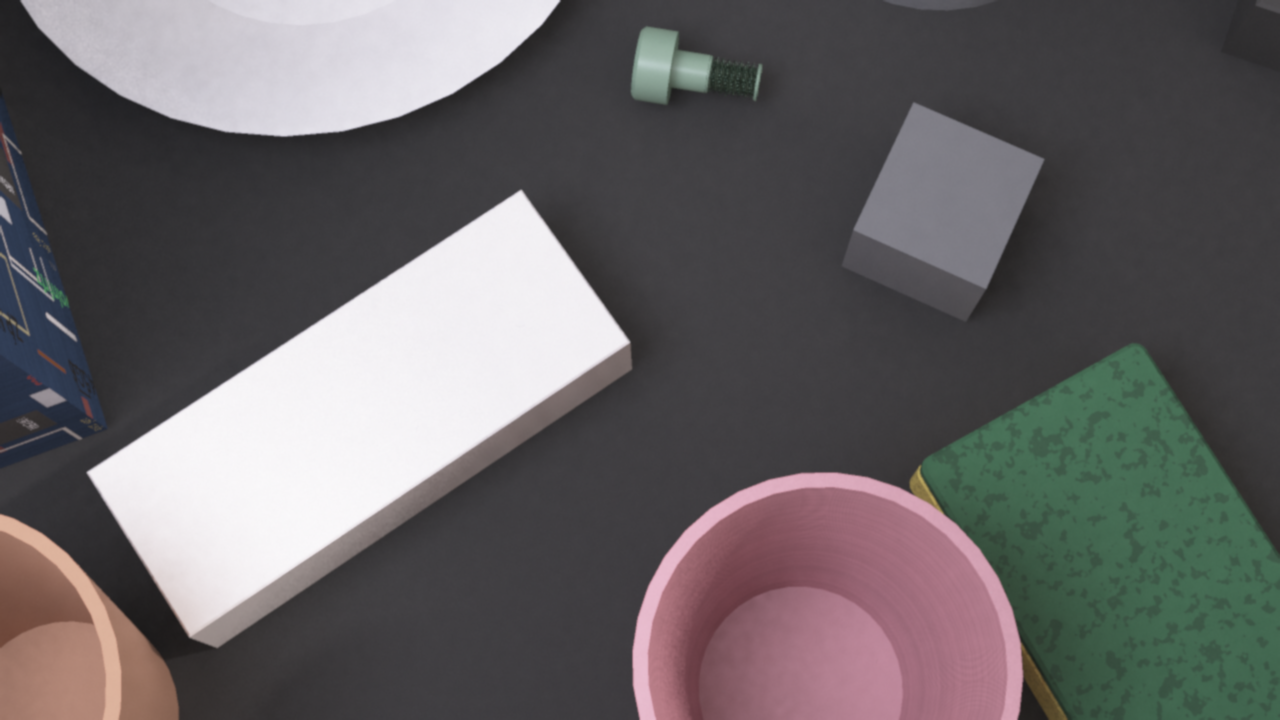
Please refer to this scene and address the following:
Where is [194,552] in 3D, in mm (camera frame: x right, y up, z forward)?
(-104, -45, 418)

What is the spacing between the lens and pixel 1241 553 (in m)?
0.418

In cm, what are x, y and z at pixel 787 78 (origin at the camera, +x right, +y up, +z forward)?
(3.9, 7.4, 47.5)

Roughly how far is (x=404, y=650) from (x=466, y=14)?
0.537 feet

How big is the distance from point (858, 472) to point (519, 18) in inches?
5.69

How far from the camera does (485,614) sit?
44.1cm

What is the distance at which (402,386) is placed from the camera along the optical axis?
0.427 m

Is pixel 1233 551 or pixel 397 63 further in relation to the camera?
pixel 397 63

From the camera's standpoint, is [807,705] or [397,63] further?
[397,63]

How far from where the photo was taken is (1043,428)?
42.6 cm

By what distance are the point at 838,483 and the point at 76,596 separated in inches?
6.81

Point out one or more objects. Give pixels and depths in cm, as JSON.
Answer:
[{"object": "block", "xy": [362, 421], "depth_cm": 42.5}]

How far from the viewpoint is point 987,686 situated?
1.220ft

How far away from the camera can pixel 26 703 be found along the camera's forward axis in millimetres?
433

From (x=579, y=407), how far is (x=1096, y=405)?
0.127 meters

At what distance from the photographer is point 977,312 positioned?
1.504 ft

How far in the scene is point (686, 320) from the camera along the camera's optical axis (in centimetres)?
45.9
